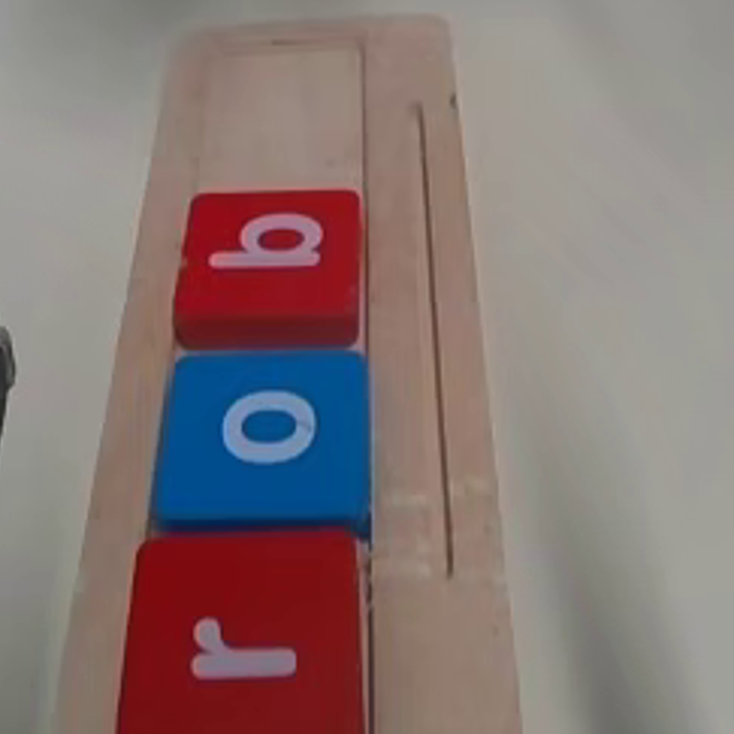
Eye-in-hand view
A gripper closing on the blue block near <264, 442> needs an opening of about 3.0 centimeters.
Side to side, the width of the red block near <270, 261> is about 2.9 centimeters.
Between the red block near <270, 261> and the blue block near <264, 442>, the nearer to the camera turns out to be the blue block.
